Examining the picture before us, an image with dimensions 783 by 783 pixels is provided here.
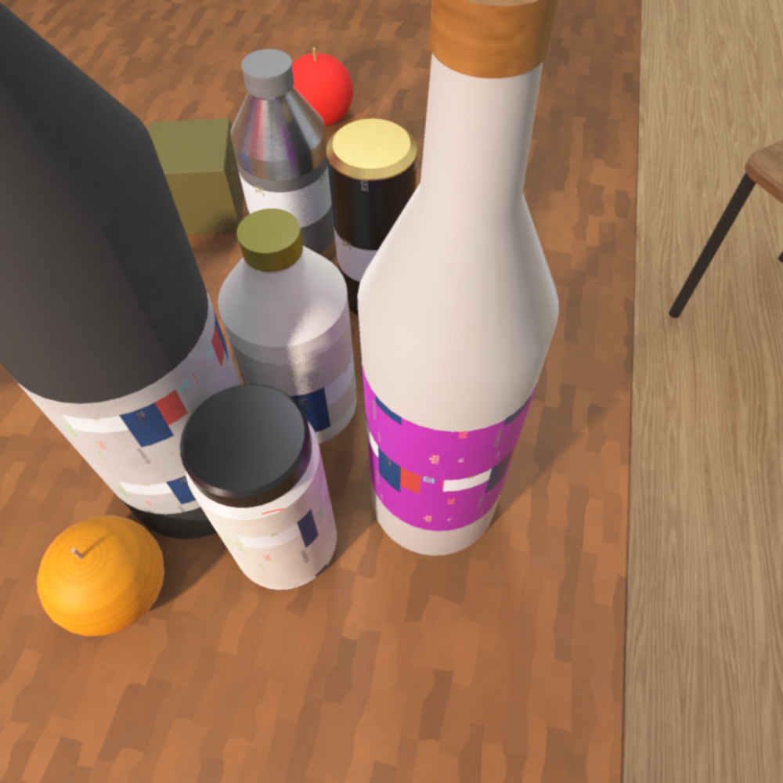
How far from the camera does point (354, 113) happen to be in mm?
612

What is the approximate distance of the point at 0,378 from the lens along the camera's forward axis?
45.5 centimetres

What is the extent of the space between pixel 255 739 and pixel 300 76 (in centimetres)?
49.7

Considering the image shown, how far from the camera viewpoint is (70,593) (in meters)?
0.322

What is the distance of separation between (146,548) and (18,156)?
21.9cm

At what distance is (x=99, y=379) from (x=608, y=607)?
0.954 ft

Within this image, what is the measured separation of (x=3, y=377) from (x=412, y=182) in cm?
31.0

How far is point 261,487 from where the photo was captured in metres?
0.268

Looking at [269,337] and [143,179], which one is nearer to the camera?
[143,179]

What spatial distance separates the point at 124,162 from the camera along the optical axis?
0.686ft

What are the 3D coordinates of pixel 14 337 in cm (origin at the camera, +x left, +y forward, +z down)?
(12.9, 22.5, -1.9)

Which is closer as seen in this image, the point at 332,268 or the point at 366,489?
the point at 332,268

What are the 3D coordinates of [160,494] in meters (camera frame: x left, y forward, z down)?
(0.119, 0.337, 0.053)

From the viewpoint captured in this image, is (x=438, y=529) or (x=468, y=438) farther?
(x=438, y=529)

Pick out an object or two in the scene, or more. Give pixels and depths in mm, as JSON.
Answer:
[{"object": "can", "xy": [367, 192], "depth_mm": 377}, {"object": "block", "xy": [200, 173], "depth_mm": 478}]

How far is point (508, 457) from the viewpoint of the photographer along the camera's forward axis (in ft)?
1.019

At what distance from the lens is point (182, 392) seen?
28.3cm

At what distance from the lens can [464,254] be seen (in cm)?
20.3
